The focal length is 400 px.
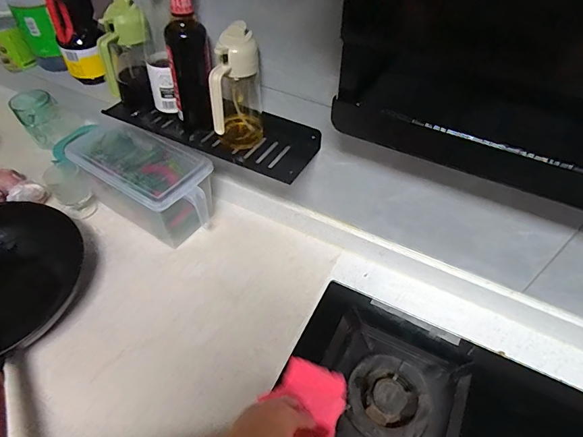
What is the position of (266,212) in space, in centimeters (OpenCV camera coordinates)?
(-5.3, -1.4, 85.1)

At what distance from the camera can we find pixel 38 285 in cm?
73.0

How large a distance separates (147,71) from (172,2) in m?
0.15

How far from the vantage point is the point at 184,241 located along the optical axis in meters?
0.81

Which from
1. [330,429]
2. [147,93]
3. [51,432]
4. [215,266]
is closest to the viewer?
[330,429]

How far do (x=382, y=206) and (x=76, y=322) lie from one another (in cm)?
57.6

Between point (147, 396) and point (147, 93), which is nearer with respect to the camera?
point (147, 396)

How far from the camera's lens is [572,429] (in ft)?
1.91

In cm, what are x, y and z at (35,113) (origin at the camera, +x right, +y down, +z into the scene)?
(-58.8, -24.1, 90.8)

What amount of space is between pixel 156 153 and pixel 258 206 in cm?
23.4

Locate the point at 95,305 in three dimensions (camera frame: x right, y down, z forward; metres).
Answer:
(-0.351, 0.155, 0.709)

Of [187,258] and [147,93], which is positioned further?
[187,258]

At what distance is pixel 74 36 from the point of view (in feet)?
2.71

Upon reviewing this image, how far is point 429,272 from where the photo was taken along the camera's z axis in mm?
728

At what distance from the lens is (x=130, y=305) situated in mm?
711

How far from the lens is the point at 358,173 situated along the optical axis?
2.231 feet

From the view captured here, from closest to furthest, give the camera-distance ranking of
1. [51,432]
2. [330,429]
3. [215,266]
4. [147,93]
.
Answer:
[330,429] → [51,432] → [147,93] → [215,266]

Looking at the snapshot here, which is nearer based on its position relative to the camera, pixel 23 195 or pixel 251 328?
pixel 251 328

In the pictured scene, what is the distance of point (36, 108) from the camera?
0.91 meters

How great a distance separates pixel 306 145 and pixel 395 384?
1.324 feet

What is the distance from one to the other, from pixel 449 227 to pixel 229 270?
412 mm

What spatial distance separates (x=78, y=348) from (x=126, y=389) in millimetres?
114

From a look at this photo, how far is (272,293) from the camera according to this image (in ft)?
2.45
